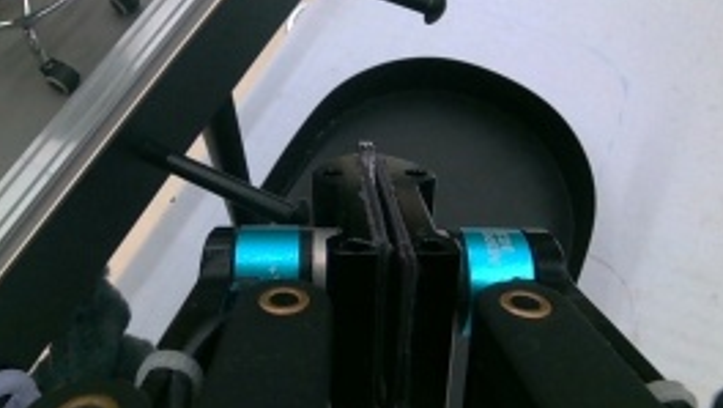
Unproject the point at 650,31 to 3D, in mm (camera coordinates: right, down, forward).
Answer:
(178, -107, 379)

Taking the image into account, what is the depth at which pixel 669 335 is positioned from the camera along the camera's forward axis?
30.2 centimetres

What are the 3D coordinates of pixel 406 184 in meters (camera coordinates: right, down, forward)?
(0.008, -0.004, 0.110)

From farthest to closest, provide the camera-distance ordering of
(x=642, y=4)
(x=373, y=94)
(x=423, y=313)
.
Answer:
(x=642, y=4) → (x=373, y=94) → (x=423, y=313)

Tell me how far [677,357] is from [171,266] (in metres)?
0.253

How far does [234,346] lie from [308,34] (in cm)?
33.2

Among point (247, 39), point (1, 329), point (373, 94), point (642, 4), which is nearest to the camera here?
point (1, 329)

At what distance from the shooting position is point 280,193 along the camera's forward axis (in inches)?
12.46

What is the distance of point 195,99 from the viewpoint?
13.8 cm

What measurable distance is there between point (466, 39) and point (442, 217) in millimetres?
123

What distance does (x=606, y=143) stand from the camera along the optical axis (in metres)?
0.345

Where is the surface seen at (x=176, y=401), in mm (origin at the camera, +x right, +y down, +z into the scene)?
(-19, 21, 62)

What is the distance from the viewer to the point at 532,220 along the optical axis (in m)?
0.323

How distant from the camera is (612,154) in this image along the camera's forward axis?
34.3 centimetres

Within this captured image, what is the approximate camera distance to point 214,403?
57 mm

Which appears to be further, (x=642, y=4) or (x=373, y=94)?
(x=642, y=4)

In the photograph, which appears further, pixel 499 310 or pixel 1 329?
pixel 1 329

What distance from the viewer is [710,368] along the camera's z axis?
29.6cm

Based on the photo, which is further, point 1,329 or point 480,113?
point 480,113

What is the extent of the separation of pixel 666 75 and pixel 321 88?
0.674ft

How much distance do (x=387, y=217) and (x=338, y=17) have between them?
30.9 cm

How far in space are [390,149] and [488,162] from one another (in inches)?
2.16

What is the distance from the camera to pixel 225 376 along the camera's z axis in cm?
6.0
